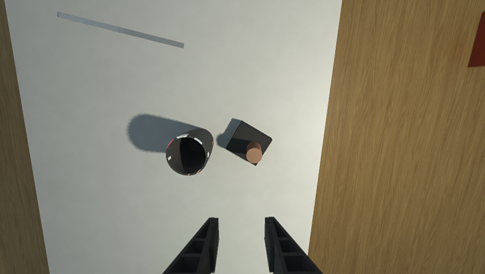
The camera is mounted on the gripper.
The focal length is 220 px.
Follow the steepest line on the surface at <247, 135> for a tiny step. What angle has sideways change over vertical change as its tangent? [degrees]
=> 90°
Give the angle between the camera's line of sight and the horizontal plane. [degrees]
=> 77°
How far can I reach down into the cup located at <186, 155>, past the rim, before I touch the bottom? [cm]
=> 11.1 cm
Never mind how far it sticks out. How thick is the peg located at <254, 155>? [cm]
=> 3.1 cm
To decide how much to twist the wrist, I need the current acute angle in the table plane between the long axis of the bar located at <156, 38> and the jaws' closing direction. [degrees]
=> 14°
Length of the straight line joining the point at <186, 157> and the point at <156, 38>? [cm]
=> 25.7 cm
